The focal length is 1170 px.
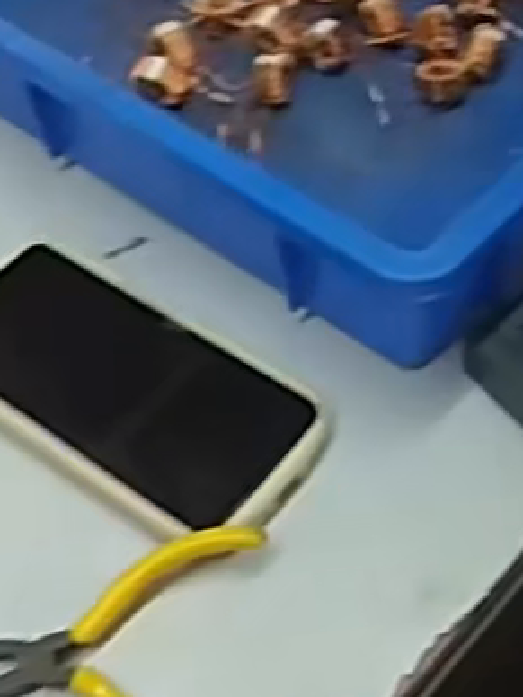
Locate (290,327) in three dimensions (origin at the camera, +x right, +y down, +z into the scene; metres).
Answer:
(0.012, -0.009, 0.490)

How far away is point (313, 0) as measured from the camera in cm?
58.4

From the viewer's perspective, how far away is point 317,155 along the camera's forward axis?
542 mm

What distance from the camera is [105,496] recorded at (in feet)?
1.454

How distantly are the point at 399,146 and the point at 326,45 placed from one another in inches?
2.60

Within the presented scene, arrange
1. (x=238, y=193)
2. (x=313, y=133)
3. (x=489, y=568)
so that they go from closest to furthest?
(x=489, y=568) → (x=238, y=193) → (x=313, y=133)

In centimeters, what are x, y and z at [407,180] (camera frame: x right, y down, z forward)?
(6.8, -7.8, 53.9)

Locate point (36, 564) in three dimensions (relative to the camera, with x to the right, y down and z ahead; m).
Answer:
(-0.081, 0.078, 0.429)

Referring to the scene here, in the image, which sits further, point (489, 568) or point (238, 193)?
point (238, 193)

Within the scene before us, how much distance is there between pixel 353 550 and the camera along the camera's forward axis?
0.420m

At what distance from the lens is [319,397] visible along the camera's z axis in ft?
1.472

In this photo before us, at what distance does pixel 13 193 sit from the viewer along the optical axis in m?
0.545

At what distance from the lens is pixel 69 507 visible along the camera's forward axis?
1.452 ft

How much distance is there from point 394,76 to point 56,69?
0.533ft

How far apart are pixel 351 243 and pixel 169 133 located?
9.9cm

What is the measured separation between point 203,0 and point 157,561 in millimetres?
312

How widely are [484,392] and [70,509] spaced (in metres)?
0.165

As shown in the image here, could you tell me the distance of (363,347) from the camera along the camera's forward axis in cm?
47.7

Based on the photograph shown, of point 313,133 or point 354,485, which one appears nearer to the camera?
point 354,485

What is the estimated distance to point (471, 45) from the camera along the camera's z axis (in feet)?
1.799

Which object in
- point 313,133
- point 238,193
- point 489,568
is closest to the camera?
point 489,568

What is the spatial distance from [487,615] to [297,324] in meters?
0.147
